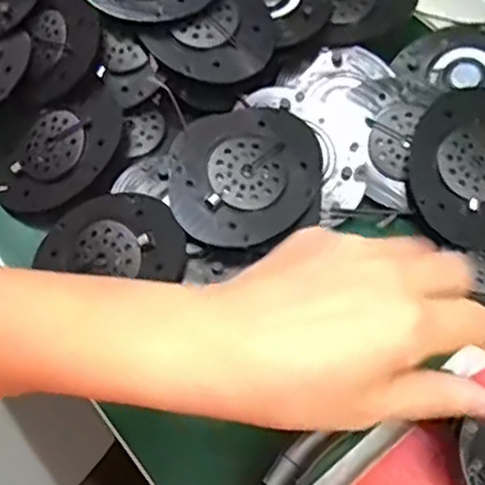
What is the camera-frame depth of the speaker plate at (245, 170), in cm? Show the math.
Edges: (168, 178), (322, 178)
Real size across the line of sight ≈ 8.1 cm
Size in the image = 322 - 168 = 154 px
Focal length ≈ 690 px
Depth = focal length · real size / size in the image = 690 · 8.1 / 154 = 36.3 cm
